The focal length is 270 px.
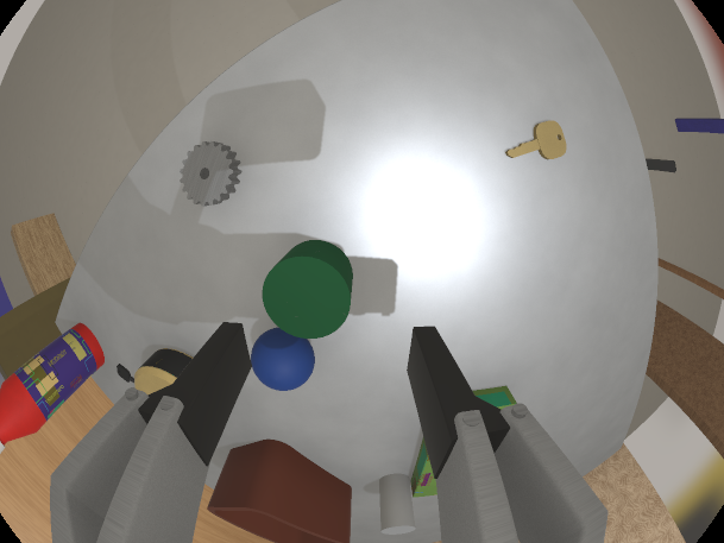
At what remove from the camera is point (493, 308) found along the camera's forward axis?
0.165 metres

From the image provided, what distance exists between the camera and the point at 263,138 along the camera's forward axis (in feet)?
0.430

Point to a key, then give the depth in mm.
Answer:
(543, 141), 125 mm

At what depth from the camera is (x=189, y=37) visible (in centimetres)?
76.0

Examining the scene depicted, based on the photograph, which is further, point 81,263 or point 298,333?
point 81,263

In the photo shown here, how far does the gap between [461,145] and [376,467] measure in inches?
11.46

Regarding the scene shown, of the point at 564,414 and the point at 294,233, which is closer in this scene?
the point at 294,233

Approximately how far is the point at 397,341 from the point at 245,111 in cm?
17.2

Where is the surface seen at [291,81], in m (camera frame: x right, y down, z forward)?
(-0.039, -0.106, 0.120)

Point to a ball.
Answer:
[282,360]

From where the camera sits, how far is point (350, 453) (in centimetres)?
21.5

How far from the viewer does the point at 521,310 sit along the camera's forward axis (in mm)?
166

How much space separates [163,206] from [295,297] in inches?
4.61

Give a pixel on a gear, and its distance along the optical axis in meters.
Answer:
[218,177], 0.127 meters

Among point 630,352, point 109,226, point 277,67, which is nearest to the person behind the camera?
point 277,67

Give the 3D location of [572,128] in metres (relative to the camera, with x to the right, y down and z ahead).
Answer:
(0.142, -0.097, 0.124)

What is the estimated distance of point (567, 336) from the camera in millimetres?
175

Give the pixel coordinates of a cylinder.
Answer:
(309, 290)

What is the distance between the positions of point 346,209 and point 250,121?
77mm

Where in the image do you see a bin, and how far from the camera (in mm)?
[283, 497], 162 mm

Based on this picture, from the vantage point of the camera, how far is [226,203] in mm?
143

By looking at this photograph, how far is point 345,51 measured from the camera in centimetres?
11.5
